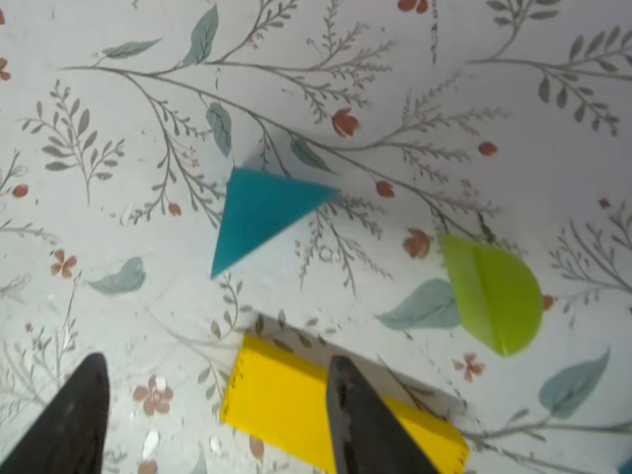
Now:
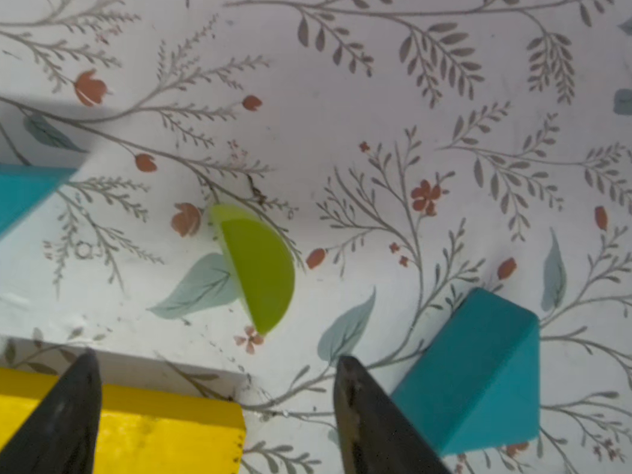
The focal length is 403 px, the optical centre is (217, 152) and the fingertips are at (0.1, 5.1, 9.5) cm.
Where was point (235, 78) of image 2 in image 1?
[473, 126]
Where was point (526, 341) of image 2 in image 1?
out of view
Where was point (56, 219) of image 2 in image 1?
[307, 224]
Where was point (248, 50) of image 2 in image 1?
[488, 102]
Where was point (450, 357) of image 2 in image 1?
out of view
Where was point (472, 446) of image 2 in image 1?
out of view
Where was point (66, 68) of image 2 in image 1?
[327, 105]
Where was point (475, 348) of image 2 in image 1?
out of view
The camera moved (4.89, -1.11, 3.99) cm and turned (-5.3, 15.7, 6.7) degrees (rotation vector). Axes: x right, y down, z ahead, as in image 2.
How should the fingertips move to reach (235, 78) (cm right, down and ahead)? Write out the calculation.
Match in image 1: (473, 126)
Lens distortion: small
Corrected for the turn = (473, 126) rotated by (5.3, -15.7, -6.7) degrees = (334, 73)
Disparity in x = 334 - 235 = 99 px
Pixels from centre = 334 - 217 = 117 px
Depth = (focal length · move right - pixels from centre · move ahead) / disparity = (403 · 4.89 - 117 · 3.99) / 99 = (1970.67 - 466.83) / 99 = 1503.84 / 99 = 15.2 cm
Right of the camera ≈ 0.7 cm
Down from the camera ≈ -2.6 cm
From the fingertips = (right, down, depth) - fingertips = (0.7, -2.6, 15.2) - (0.1, 5.1, 9.5) = (0.6, -7.7, 5.7) cm
Between the fingers? no
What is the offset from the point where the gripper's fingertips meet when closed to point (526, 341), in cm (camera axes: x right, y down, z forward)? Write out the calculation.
Match in image 1: out of view, so can't triangulate
Estimated depth ≈ 14.0 cm
Right of the camera ≈ 10.8 cm
Down from the camera ≈ 6.2 cm
From the fingertips = (right, down, depth) - fingertips = (10.8, 6.2, 14.0) - (0.1, 5.1, 9.5) = (10.7, 1.1, 4.5) cm
Between the fingers? no
